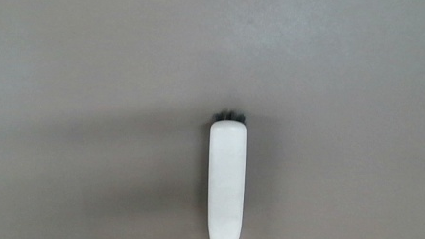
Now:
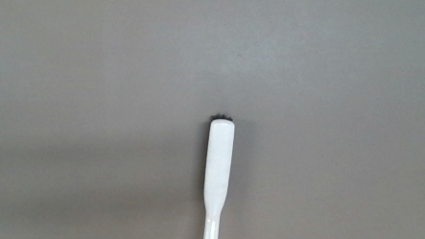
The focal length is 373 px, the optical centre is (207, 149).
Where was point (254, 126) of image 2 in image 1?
[279, 125]
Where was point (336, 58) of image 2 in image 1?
[403, 13]
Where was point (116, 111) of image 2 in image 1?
[81, 116]
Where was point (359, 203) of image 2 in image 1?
out of view
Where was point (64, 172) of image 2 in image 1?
[23, 200]
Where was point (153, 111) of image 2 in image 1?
[132, 113]
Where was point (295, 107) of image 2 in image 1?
[340, 95]
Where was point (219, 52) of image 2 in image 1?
[219, 19]
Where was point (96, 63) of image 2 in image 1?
[47, 51]
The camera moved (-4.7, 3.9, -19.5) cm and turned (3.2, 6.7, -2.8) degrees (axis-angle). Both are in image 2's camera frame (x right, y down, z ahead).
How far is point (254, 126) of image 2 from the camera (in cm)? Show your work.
In image 1: (279, 125)
Lens distortion: small
Without the rotation = (279, 125) rotated by (-3.2, -6.7, 2.8) degrees = (235, 149)
Shift in y = 149 - 126 = 23 px
Pixels from centre = 149 - 149 = 0 px
Depth = (focal length × move down - pixels from centre × move ahead) / shift = (373 × 3.9 - 0 × (-19.5)) / 23 = (1454.7 - 0) / 23 = 1454.7 / 23 = 63.2 cm
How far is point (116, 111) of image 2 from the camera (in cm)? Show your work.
In image 1: (81, 116)
Lens distortion: small
Without the rotation = (81, 116) rotated by (-3.2, -6.7, 2.8) degrees = (32, 128)
Shift in x = 32 - 116 = -84 px
Pixels from centre = 32 - 207 = -175 px
Depth = (focal length × move right - pixels from centre × move ahead) / shift = (373 × (-4.7) - (-175) × (-19.5)) / (-84) = (-1753.1 - 3412.5) / (-84) = -5165.6 / (-84) = 61.5 cm
